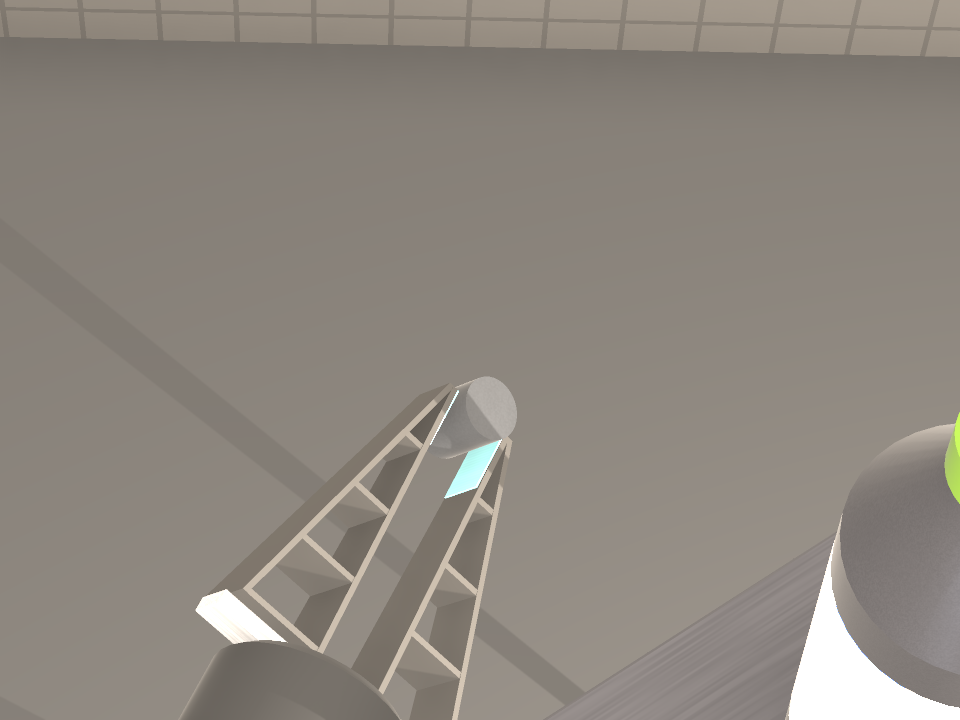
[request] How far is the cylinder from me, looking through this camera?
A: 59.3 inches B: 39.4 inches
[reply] B: 39.4 inches
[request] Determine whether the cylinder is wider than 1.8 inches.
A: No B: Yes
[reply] A: No
